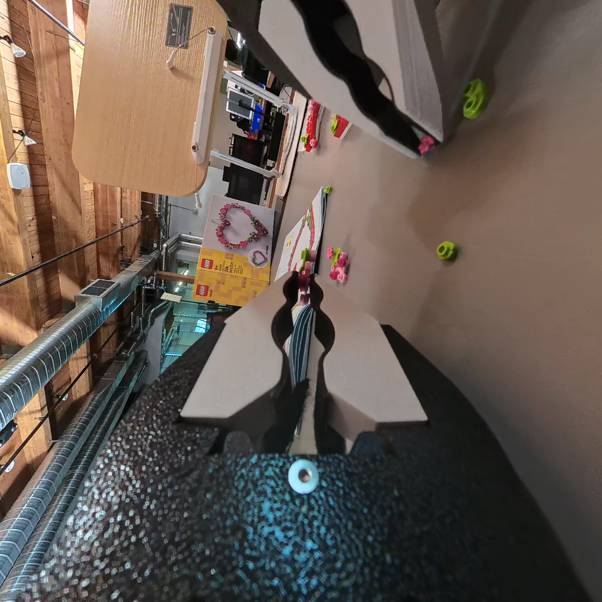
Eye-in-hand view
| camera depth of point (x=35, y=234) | 137 inches |
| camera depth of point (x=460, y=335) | 4 inches |
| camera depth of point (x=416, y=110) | 4 inches |
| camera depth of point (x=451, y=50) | 5 inches |
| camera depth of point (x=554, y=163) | 3 inches |
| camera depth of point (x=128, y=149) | 17 inches |
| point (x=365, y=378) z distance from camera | 3 inches |
